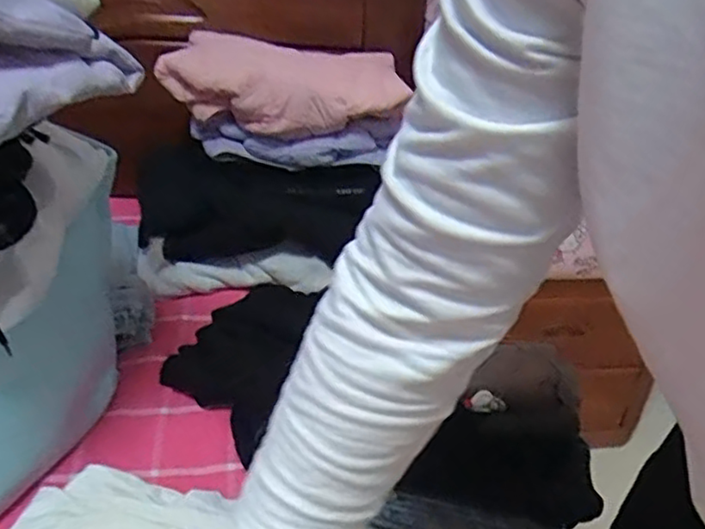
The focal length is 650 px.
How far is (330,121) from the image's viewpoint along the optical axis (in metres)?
1.091

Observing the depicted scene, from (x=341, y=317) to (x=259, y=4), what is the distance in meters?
1.140

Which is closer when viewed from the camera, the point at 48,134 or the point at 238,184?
the point at 48,134

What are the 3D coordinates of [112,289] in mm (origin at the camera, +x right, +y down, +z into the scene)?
(-357, 36, 980)

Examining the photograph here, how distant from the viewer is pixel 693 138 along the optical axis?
0.680 ft

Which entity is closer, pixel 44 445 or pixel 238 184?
pixel 44 445

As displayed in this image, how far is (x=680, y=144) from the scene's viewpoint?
0.212 m

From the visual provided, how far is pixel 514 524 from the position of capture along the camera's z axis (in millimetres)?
671

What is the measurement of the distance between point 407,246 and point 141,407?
66.5 centimetres

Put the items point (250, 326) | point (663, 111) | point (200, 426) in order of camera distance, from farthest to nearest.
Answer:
point (250, 326), point (200, 426), point (663, 111)

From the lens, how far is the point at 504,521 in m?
0.671

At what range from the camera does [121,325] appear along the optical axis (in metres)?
0.977

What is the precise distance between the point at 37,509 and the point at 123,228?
0.661m

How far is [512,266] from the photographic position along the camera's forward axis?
31.4 cm

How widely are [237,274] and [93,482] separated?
45.3 cm

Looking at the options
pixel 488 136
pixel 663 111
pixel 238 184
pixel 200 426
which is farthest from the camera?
pixel 238 184

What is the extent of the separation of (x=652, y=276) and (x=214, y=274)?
936 mm

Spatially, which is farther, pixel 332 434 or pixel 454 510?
pixel 454 510

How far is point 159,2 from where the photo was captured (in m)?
1.239

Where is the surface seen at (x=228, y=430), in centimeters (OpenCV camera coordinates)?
(-16.3, 21.8, 86.3)

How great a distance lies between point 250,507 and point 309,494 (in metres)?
0.040

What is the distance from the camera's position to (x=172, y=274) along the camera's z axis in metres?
1.094

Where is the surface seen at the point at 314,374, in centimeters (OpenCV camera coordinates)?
(-2.1, 6.2, 37.0)
